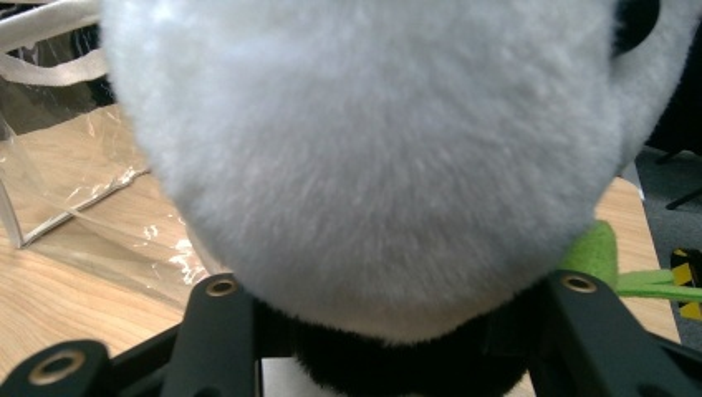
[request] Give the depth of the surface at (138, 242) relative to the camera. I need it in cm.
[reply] 33.4 cm or so.
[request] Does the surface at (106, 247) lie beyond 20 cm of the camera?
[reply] Yes
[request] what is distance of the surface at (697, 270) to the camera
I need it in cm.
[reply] 115.8 cm.
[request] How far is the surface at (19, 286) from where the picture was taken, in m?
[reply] Depth: 0.290 m.
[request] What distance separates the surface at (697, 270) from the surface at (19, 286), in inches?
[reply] Approximately 64.9 in.
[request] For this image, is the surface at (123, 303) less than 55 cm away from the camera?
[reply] Yes
